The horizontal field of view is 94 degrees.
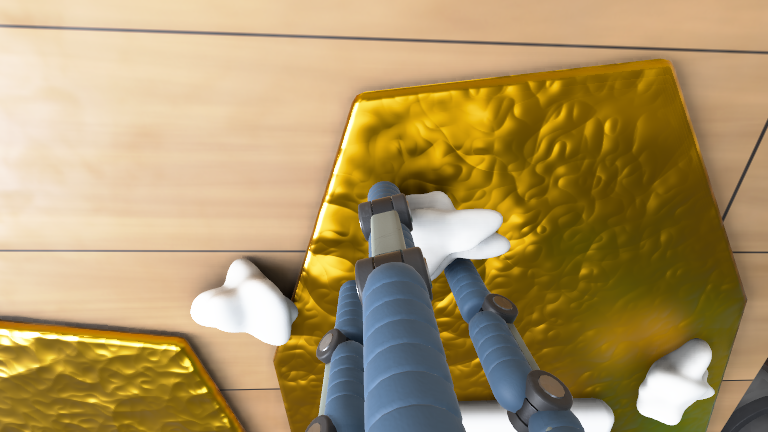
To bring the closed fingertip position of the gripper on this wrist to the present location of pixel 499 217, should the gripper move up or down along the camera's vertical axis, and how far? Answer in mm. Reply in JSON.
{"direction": "up", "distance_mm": 24}

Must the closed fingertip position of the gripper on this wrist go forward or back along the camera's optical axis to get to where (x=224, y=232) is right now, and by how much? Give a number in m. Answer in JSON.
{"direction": "forward", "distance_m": 0.040}

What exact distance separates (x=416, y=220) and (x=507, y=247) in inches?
1.76

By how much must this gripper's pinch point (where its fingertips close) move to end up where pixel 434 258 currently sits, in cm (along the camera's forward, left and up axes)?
(-1.3, -1.4, 0.6)

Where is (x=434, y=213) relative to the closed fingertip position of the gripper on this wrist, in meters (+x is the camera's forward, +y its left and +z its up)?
(-0.014, -0.014, 0.026)

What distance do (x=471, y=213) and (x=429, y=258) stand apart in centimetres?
2.7

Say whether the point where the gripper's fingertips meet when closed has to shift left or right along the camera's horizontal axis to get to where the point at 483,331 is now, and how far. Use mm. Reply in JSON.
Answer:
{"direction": "right", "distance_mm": 30}

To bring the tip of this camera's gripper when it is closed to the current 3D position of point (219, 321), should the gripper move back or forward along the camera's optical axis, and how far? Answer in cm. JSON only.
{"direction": "forward", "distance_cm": 2.8}

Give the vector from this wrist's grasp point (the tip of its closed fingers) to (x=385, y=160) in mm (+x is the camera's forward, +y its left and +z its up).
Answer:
(18, 8, 55)

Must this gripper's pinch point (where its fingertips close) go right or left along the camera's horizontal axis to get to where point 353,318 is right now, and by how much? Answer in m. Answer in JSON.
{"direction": "left", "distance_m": 0.023}

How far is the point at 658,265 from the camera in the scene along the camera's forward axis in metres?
0.229

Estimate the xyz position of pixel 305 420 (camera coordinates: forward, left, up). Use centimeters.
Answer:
(27.3, 6.0, -15.7)

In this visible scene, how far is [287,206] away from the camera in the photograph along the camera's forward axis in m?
0.209

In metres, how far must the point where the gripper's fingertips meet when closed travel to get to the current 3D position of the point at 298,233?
0.076

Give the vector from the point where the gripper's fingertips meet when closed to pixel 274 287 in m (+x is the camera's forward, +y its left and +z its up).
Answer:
(0.031, 0.071, -0.016)

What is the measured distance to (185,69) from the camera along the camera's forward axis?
17.7cm

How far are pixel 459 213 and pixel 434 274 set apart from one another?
33 millimetres

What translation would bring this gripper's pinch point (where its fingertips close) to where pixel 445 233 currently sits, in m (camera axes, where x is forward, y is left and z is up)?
(-0.014, -0.019, 0.017)

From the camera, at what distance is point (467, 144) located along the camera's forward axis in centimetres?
19.0

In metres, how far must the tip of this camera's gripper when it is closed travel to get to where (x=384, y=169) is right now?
0.055
